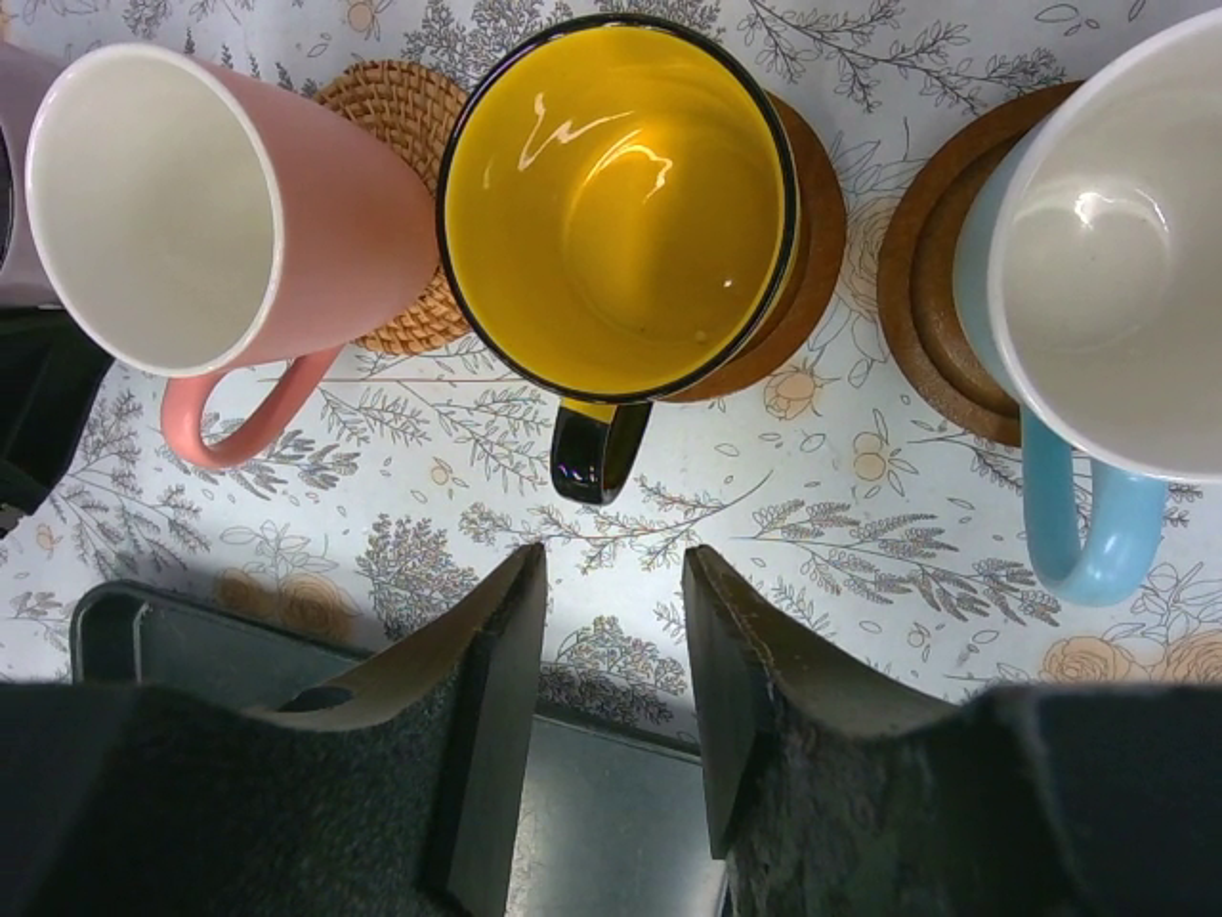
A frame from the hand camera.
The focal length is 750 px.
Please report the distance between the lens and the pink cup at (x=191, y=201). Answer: 22.9 cm
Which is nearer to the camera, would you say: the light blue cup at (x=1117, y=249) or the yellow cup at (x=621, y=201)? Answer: the light blue cup
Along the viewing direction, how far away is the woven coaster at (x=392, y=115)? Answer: 27.5 cm
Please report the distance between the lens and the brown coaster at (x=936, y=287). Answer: 23.4 cm
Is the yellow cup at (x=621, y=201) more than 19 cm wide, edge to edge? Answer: no
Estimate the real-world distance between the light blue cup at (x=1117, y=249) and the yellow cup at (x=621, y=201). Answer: 15.2 cm
